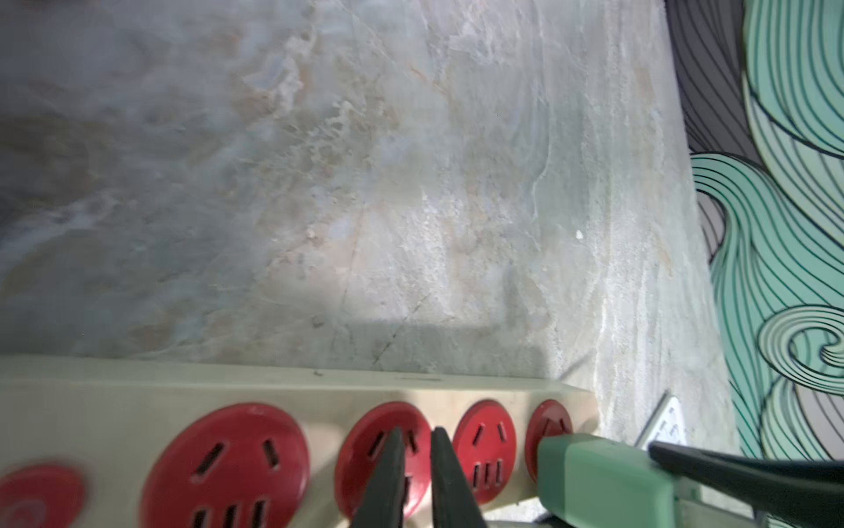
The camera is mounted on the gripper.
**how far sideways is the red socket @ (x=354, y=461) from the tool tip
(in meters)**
0.019 m left, roughly.

